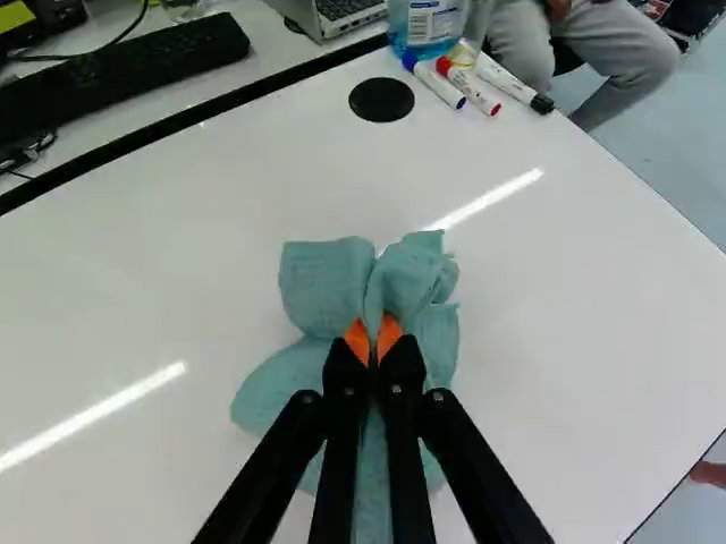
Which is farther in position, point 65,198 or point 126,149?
point 126,149

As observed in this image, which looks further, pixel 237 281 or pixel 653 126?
pixel 653 126

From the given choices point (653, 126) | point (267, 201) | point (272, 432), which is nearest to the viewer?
point (272, 432)

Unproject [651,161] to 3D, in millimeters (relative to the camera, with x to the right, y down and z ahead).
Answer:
(1331, -577, 1254)

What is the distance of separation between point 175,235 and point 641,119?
6.809 ft

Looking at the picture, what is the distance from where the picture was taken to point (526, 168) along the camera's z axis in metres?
0.324

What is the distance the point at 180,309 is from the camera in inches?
10.31

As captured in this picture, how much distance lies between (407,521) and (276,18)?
0.637m

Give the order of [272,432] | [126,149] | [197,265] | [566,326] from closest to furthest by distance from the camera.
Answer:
[272,432]
[566,326]
[197,265]
[126,149]

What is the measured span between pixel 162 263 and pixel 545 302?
0.389m

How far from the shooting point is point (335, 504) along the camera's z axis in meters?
0.084

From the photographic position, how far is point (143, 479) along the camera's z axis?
0.687 ft

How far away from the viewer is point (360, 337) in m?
0.147

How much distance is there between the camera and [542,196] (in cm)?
30.8

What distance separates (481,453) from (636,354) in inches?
9.72

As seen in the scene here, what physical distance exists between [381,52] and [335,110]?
14.2 cm

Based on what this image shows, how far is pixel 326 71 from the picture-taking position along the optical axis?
0.393 metres

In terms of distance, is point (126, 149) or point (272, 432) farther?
point (126, 149)

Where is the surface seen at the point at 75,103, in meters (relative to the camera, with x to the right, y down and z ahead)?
(-0.392, -0.235, 0.339)

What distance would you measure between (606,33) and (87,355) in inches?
56.16

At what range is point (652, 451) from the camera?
21.3 cm

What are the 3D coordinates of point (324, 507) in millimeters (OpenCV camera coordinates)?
(-15, 70, 83)

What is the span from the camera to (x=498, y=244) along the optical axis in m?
0.286
